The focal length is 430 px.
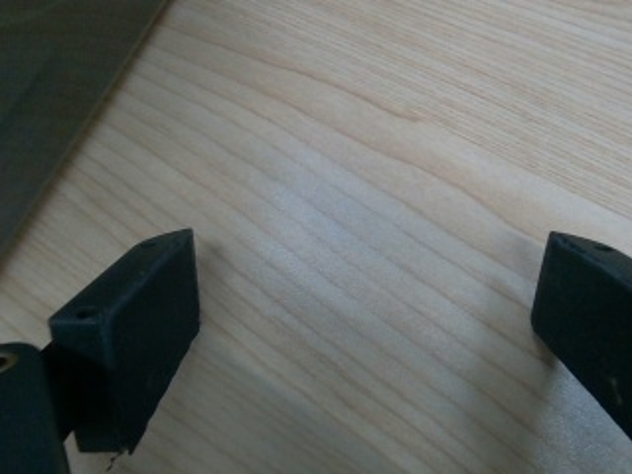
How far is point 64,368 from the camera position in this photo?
0.204ft

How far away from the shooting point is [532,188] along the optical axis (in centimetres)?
11.7

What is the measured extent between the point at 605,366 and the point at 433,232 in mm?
50

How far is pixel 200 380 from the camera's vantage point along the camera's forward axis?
0.095m

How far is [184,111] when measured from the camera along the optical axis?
133 millimetres

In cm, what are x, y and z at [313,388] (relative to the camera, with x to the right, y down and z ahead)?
(-0.1, 3.3, 9.4)

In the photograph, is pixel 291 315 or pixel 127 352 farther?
pixel 291 315

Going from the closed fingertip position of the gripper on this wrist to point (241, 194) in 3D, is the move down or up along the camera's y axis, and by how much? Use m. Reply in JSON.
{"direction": "up", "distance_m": 0.018}

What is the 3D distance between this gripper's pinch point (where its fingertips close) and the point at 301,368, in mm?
31

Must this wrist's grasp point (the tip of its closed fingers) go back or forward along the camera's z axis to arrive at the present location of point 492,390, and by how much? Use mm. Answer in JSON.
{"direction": "back", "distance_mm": 20}

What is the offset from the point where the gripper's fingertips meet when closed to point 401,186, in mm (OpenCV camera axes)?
(13, -20, 6)

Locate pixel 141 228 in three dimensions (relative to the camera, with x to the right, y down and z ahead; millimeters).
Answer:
(-46, -2, 114)

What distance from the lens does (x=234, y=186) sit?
0.119 metres

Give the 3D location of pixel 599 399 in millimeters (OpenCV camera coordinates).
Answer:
(48, 27, 71)

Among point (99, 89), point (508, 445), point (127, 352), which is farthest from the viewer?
point (99, 89)

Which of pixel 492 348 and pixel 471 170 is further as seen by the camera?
pixel 471 170

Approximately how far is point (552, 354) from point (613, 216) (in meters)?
0.044

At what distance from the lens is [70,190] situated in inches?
4.71

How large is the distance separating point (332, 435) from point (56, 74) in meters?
0.140

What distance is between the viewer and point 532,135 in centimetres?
12.6

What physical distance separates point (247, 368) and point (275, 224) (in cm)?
3.7

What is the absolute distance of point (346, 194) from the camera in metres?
0.117

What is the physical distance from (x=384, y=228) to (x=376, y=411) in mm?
45

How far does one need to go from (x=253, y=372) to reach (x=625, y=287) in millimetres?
72

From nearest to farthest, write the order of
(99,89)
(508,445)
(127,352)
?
(127,352)
(508,445)
(99,89)

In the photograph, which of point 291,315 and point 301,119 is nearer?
point 291,315

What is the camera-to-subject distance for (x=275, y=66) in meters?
0.141
